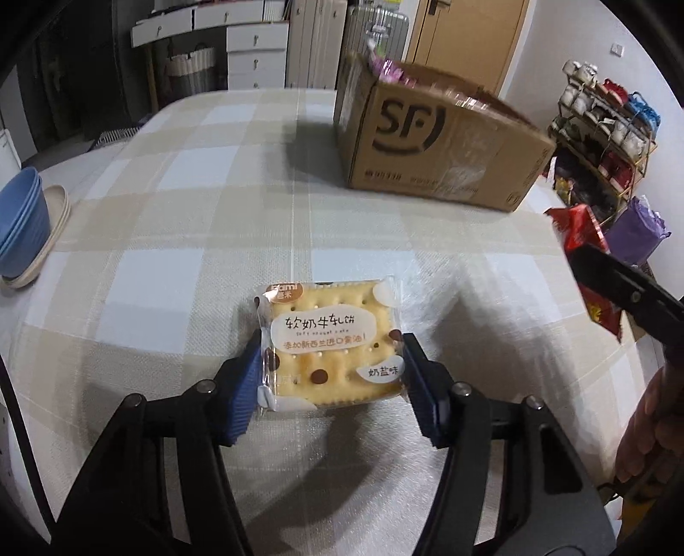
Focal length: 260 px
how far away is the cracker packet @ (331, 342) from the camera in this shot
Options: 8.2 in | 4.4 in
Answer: 4.4 in
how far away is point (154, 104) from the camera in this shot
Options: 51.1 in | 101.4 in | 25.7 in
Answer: 51.1 in
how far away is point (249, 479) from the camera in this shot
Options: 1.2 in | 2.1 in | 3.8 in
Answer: 3.8 in
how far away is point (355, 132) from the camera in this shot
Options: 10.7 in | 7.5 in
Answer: 7.5 in
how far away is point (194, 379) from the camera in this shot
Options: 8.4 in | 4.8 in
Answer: 4.8 in
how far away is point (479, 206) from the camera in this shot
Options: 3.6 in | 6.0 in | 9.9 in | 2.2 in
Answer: 9.9 in
